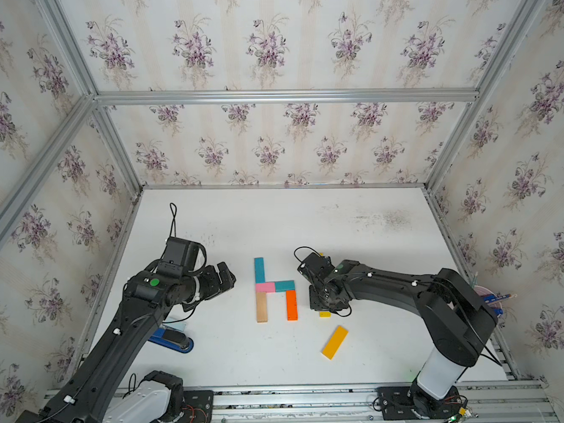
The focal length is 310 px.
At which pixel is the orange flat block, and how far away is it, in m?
(292, 314), 0.891 m
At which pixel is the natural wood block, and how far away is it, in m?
(261, 301), 0.916 m
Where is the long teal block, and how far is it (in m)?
(260, 277), 0.969 m
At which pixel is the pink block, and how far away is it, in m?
(266, 287), 0.942 m
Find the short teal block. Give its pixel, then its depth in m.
(281, 286), 0.942 m
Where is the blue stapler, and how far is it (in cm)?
(176, 341), 80.4 cm
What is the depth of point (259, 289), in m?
0.937
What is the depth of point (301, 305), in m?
0.916
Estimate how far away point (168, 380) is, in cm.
66.0
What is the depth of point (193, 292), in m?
0.638
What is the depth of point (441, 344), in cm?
49.7
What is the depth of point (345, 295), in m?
0.656
